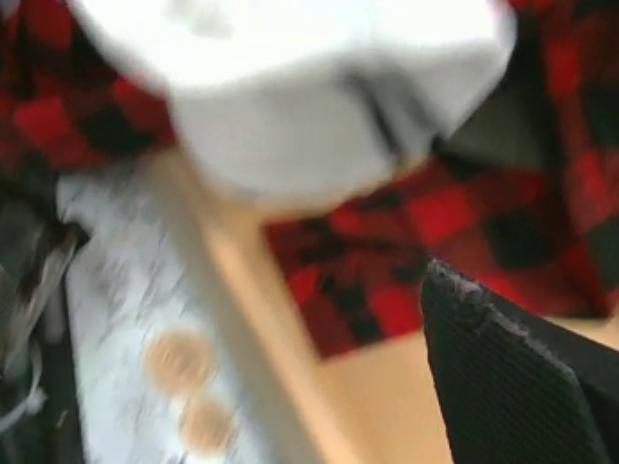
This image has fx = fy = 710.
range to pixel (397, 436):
374 mm.
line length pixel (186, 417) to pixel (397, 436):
108 mm.
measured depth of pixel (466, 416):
126 mm.
